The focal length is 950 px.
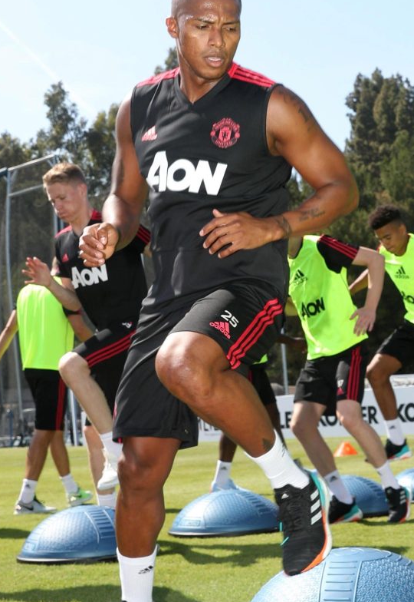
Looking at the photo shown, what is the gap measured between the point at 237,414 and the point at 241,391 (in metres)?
0.08

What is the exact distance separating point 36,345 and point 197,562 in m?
3.95

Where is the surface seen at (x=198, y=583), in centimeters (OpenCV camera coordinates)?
(-5, 153, 511)

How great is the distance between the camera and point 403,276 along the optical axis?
9647mm

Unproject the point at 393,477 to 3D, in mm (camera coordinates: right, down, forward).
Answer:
(1441, 1364, 7300)

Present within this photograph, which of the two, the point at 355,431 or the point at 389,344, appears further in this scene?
the point at 389,344

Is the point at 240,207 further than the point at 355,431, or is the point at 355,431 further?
the point at 355,431

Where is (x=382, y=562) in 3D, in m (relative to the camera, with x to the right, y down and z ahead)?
(0.65, 0.96, 3.47)

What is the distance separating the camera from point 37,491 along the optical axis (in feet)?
37.8

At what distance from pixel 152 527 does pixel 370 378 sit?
20.1 ft

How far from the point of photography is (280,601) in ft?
11.1

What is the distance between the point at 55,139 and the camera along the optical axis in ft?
190

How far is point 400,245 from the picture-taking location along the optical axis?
9400 millimetres

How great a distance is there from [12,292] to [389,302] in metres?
24.2

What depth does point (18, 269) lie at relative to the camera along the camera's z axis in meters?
24.7

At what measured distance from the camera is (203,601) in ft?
15.2

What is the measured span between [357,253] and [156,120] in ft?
13.2

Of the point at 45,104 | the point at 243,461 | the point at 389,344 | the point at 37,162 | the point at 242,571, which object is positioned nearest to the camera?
the point at 242,571

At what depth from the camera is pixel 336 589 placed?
333 centimetres

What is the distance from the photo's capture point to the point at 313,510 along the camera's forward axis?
11.6 feet

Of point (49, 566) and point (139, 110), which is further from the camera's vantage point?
point (49, 566)

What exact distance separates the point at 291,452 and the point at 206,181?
12884 millimetres

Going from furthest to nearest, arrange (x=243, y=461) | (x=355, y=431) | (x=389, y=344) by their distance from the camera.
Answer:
(x=243, y=461)
(x=389, y=344)
(x=355, y=431)
